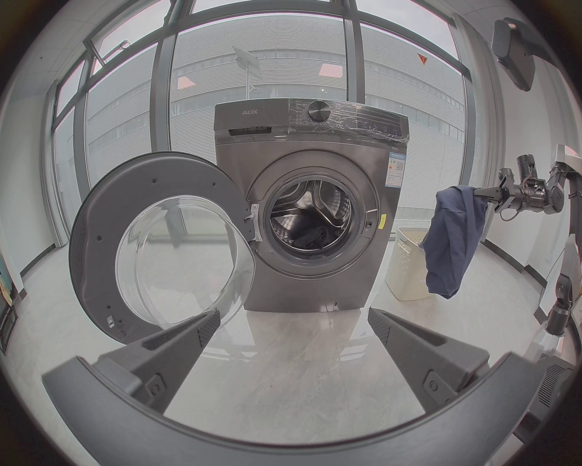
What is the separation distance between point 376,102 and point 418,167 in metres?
0.692

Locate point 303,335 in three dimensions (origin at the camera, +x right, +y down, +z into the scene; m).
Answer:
(0.052, 0.441, 0.597)

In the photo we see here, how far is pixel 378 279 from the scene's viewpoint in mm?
905

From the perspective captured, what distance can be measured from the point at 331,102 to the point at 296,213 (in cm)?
49.5

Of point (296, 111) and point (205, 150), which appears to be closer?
point (296, 111)

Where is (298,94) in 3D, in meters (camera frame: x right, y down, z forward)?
(0.050, -0.982, 0.893)

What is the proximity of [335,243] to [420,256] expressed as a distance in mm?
426

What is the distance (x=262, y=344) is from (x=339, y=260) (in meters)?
0.462

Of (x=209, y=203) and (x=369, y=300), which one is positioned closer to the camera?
(x=209, y=203)

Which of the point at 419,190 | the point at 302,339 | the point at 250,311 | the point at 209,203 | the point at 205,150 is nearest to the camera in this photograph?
the point at 209,203

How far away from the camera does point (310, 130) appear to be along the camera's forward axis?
0.373m

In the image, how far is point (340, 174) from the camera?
438 millimetres

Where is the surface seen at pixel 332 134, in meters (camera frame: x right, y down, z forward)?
(0.113, -0.266, 0.377)

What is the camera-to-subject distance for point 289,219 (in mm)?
752

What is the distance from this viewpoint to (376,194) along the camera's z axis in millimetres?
457

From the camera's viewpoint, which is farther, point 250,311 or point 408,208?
point 408,208

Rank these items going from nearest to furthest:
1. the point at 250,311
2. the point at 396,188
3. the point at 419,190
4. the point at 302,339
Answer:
the point at 396,188 → the point at 302,339 → the point at 250,311 → the point at 419,190

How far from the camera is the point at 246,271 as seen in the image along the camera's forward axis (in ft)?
1.202

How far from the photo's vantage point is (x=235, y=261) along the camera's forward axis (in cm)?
37.7

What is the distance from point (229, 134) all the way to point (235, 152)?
0.177 ft

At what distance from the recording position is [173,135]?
0.968 meters

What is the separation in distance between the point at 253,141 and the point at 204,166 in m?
0.174

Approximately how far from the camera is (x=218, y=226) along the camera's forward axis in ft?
1.111
